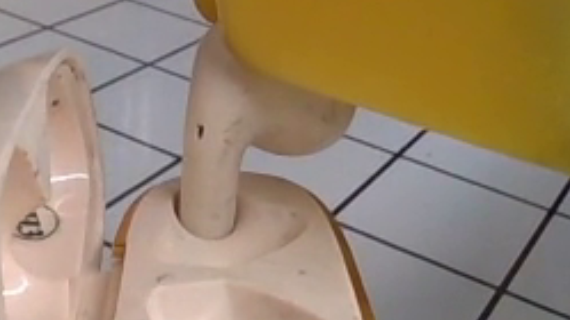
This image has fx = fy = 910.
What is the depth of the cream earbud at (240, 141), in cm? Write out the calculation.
True size ≈ 1.7 cm
Edges: (191, 229), (274, 84)
Apparent size = √((274 − 191)² + (229 − 84)²) = 167 px
Depth = focal length × true size / apparent size = 910 × 1.7 / 167 = 9.3 cm
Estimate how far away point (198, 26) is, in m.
0.749
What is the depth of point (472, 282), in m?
0.467
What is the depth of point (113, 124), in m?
0.582
